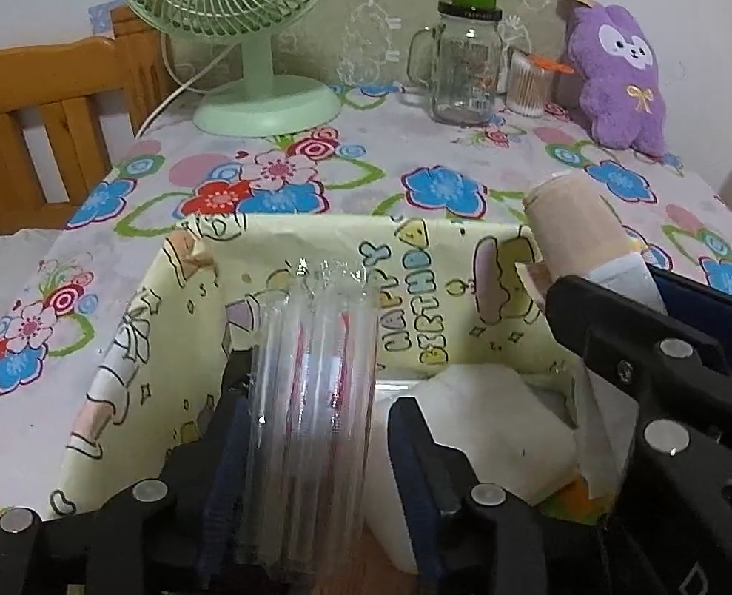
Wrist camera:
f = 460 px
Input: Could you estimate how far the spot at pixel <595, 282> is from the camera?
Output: 11.0 cm
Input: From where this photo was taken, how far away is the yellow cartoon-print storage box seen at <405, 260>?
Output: 17.1 cm
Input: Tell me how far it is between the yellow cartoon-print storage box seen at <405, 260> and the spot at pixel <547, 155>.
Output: 36.5 cm
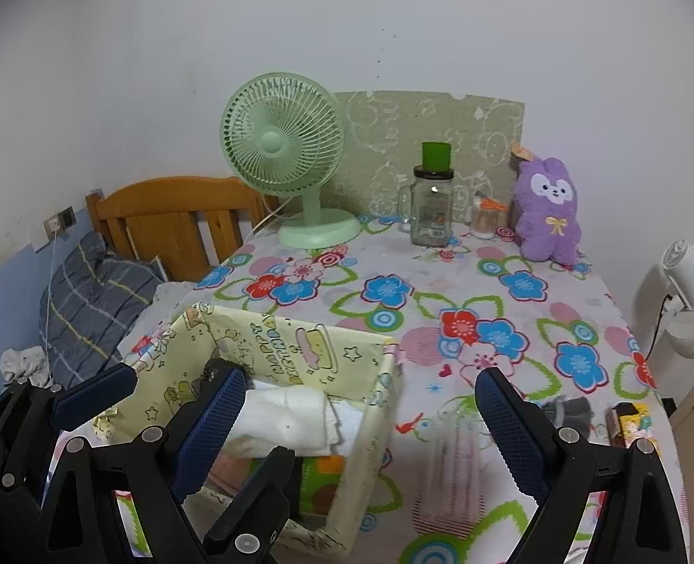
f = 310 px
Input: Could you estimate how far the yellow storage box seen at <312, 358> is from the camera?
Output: 24.8 cm
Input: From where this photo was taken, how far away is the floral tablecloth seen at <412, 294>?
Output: 42.7 cm
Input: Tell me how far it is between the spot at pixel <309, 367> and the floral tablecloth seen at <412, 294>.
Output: 22.0 cm
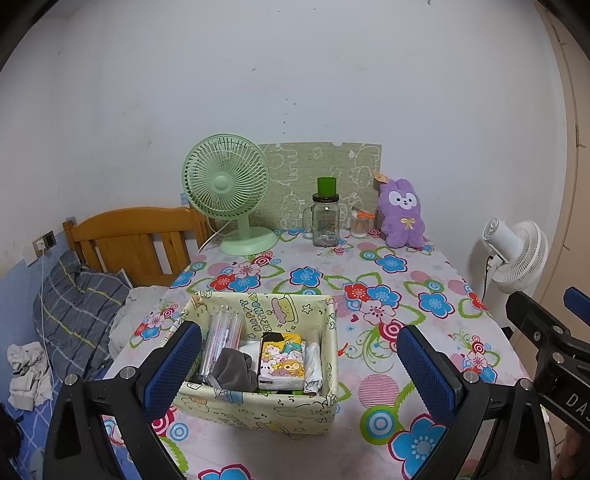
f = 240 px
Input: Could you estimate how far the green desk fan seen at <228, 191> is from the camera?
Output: 52.1 cm
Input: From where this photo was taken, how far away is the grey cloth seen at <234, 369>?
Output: 21.2 cm
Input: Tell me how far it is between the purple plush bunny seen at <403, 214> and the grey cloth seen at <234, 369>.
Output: 58.7 cm
